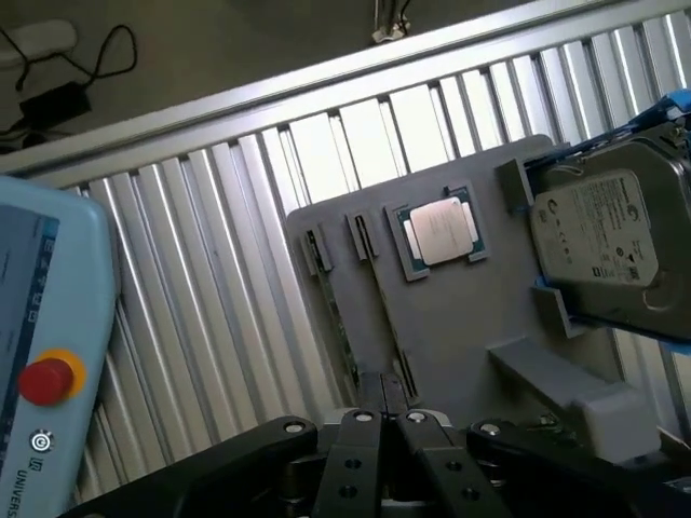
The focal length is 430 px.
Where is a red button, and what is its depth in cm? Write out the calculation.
Position in the image: (46, 380)
Edges: (46, 359), (46, 405)
Apparent span = 405 - 359 = 46 px
Actual span ≈ 3.0 cm
Depth = focal length * actual span / apparent span = 430 * 3.0 / 46 = 28.0 cm
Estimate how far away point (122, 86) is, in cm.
114.2
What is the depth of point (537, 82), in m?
0.327
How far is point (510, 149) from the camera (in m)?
0.317
